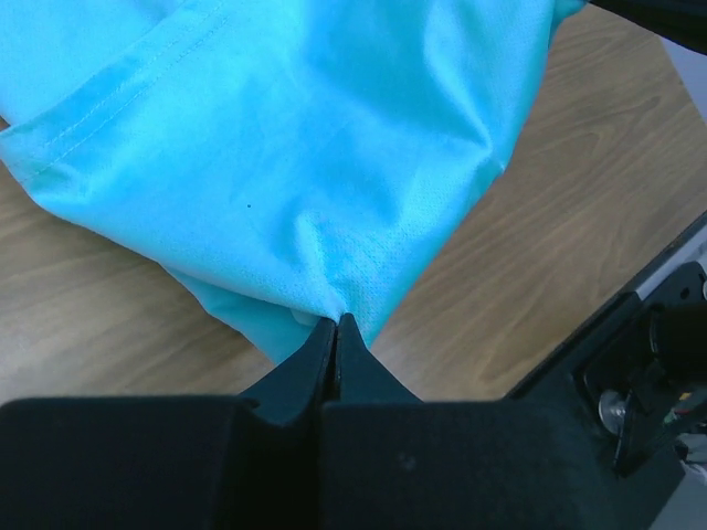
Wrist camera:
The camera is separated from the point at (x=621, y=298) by 13.3 inches.
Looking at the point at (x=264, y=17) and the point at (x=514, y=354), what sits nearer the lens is the point at (x=264, y=17).
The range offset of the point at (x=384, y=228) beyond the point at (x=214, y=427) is 4.7 inches.
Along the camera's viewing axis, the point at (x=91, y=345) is 7.1 inches out.
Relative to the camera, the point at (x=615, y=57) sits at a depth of 16.6 inches.
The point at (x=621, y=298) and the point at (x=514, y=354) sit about 5.0 inches from each other.
